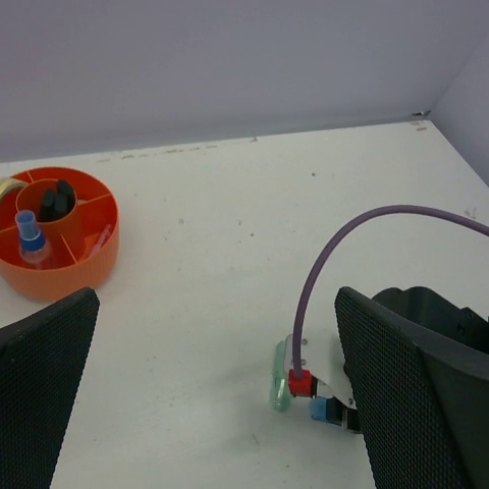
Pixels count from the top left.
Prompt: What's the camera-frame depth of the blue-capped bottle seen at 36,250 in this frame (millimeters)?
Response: 390 millimeters.

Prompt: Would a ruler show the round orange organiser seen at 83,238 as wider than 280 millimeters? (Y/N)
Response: N.

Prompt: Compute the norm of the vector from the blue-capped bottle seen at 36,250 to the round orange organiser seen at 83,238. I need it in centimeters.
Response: 10.0 centimeters.

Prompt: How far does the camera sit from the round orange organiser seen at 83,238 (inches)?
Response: 19.3 inches.

